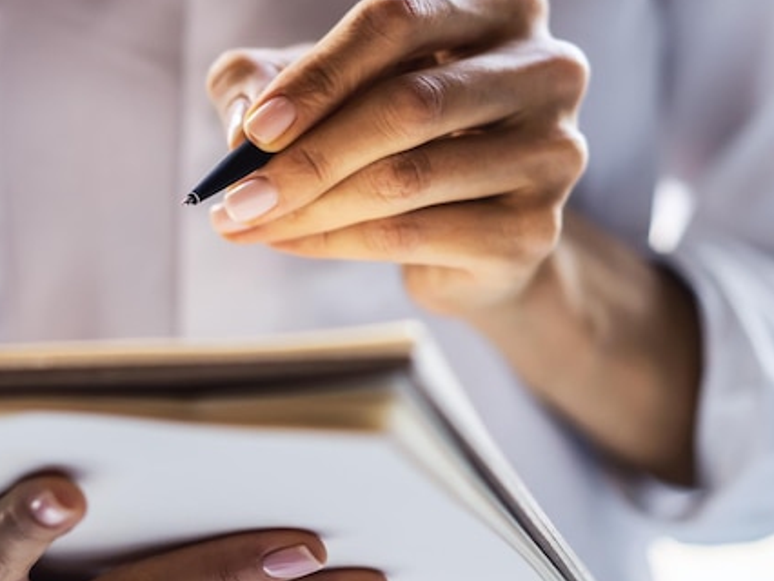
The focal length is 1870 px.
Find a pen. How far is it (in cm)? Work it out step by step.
Position in the image: (229, 171)
Edges: (184, 202), (262, 149)
Apparent size = √((262 − 184)² + (202 − 149)²) = 94 px
Physical size ≈ 2.3 cm
Distance = focal length × physical size ÷ apparent size = 1870 × 2.3 ÷ 94 = 45.8 cm
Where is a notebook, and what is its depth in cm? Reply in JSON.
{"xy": [222, 467], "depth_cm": 38.7}
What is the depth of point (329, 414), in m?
0.36
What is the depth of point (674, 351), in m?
0.59
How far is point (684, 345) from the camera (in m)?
0.60
